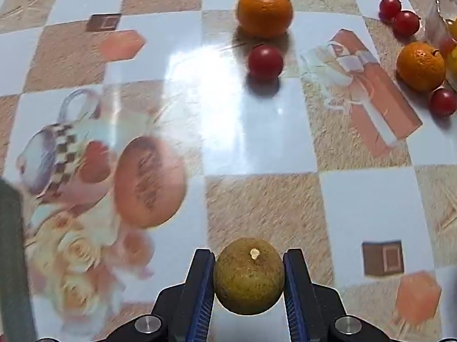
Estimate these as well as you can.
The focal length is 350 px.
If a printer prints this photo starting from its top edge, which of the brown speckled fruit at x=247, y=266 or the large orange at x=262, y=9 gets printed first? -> the large orange
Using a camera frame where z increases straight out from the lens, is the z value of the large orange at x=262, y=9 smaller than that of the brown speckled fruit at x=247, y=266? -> no
